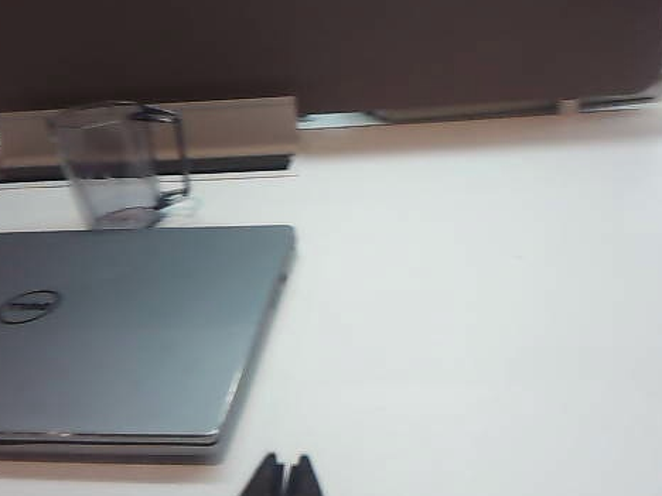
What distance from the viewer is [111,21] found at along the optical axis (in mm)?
737

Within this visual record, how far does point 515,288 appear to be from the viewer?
43.6 cm

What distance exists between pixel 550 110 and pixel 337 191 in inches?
12.45

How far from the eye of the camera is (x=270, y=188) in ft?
2.08

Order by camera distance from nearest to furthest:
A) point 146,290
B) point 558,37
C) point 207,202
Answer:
point 146,290 < point 207,202 < point 558,37

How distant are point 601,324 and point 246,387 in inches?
8.57

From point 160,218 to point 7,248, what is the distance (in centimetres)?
12.8

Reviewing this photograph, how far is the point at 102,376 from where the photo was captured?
36.4 centimetres

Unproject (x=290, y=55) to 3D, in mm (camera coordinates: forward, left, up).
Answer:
(735, 46, 221)

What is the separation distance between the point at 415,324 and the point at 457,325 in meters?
0.03

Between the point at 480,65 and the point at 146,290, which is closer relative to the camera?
the point at 146,290

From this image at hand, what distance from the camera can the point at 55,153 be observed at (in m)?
0.79

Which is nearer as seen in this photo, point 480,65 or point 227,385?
point 227,385

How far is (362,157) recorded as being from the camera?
690mm

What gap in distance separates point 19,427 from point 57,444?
2.3cm

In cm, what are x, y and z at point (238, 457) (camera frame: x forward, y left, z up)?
(32.8, 4.6, -10.5)

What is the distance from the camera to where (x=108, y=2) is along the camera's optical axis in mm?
726

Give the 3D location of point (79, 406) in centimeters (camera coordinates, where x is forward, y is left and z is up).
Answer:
(34.4, 13.1, -8.3)

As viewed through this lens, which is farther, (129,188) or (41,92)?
(41,92)

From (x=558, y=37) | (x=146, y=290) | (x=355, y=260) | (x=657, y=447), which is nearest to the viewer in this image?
(x=657, y=447)

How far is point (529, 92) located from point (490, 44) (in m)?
0.07

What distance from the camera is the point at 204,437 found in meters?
0.32

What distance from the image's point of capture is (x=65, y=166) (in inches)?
21.15
